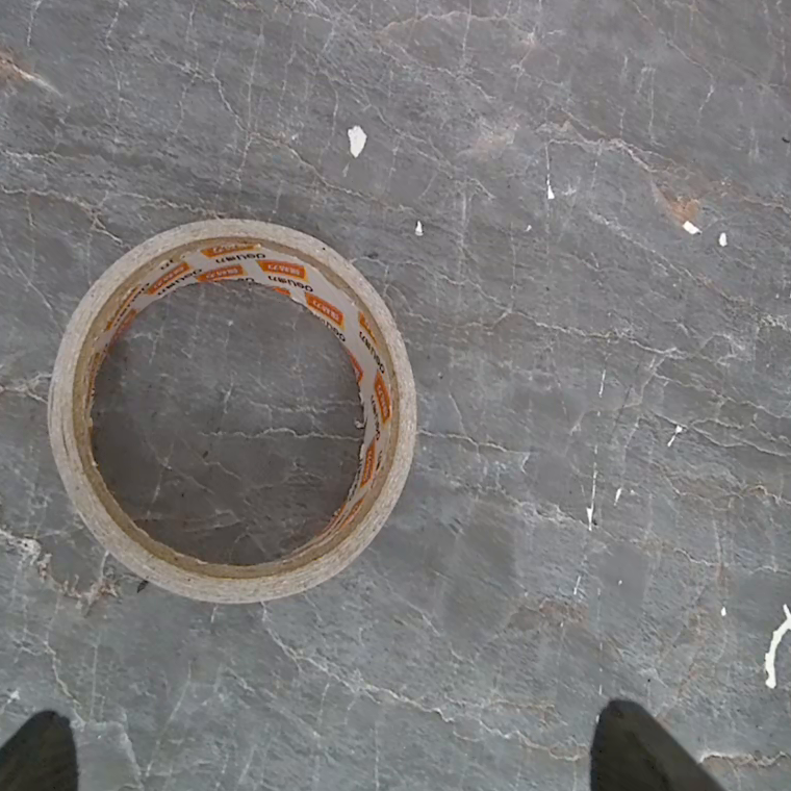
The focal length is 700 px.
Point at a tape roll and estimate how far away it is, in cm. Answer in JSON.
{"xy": [218, 251], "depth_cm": 18.9}
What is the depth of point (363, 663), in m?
0.189
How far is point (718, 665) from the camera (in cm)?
21.7
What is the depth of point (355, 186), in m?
0.226
